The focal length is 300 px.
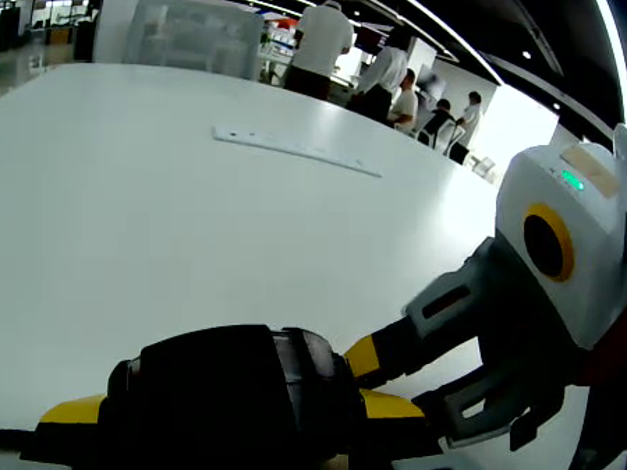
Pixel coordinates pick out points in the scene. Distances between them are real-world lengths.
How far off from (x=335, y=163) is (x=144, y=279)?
333mm

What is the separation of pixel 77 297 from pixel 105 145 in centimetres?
21.1

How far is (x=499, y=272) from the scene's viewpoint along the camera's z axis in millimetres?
131

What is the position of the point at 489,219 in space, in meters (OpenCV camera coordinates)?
(0.430, -0.042, 0.619)

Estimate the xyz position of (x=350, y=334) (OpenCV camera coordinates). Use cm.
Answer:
(2.7, 6.7, 19.5)

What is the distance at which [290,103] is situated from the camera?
2.157 feet

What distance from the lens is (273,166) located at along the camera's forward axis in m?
0.348

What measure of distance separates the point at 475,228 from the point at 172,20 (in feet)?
3.829

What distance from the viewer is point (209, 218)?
22.9 centimetres

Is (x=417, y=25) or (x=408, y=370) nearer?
(x=408, y=370)

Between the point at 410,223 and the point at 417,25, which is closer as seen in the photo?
the point at 410,223

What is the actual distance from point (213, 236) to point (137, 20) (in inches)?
45.20

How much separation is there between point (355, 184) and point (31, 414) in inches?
16.12

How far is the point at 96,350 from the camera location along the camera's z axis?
113 mm

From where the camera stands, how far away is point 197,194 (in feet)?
0.809

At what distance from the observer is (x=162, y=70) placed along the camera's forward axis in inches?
24.35

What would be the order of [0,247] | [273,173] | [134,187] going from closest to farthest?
[0,247] < [134,187] < [273,173]

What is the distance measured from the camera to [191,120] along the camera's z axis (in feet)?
1.256

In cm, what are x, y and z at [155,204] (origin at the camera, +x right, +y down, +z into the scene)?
(-12.8, -2.7, 21.6)

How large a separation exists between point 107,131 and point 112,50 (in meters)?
4.643

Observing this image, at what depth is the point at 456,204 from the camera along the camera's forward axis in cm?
55.8

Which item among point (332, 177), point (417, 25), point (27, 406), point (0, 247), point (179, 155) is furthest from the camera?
point (417, 25)

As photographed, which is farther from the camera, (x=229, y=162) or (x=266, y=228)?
(x=229, y=162)
